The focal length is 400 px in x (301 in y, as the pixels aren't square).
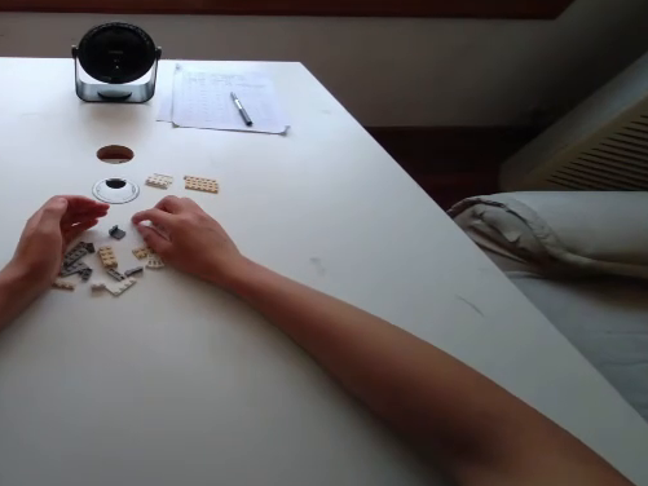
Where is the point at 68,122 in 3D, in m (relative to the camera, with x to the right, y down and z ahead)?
(-0.407, -0.265, 0.588)

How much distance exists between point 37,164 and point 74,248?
0.21m

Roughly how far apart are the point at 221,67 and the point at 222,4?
0.64 m

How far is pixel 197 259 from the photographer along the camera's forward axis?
0.43 m

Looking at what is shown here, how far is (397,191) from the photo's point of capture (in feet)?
2.35

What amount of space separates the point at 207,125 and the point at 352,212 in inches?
11.77

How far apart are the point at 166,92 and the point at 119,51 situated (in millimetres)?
165

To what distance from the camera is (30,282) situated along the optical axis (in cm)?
34.3

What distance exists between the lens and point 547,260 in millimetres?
1285

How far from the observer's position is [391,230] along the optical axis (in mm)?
651

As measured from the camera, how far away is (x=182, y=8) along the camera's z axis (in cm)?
116.9

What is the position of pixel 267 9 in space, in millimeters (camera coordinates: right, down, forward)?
(-120, -1047, 1307)

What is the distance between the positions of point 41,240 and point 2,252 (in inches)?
5.22

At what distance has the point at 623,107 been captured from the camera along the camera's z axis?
187.9 centimetres

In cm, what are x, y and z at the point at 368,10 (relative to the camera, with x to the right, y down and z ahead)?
(19.7, -107.4, 148.8)

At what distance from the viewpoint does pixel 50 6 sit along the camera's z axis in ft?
3.11

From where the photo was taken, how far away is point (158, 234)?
0.46 meters
